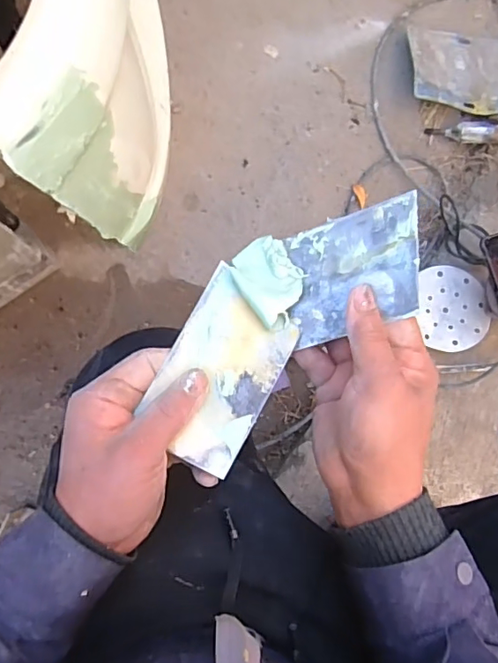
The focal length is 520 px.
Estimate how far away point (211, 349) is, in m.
0.357
